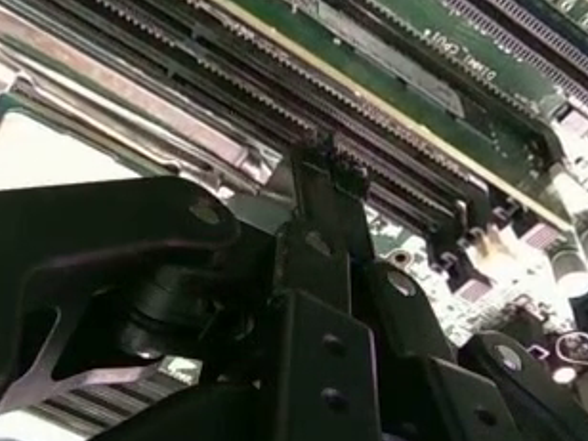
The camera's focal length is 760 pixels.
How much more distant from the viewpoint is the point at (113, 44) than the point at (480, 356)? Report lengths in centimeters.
around 3.3 cm
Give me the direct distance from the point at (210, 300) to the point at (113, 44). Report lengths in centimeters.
around 6.7 cm
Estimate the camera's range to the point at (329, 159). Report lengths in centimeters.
around 15.8 cm
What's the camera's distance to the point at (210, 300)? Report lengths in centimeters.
around 11.0 cm
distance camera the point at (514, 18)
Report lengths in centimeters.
around 13.8 cm
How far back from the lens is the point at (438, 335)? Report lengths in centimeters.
around 11.8 cm
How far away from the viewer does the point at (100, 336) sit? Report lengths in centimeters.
around 10.5 cm
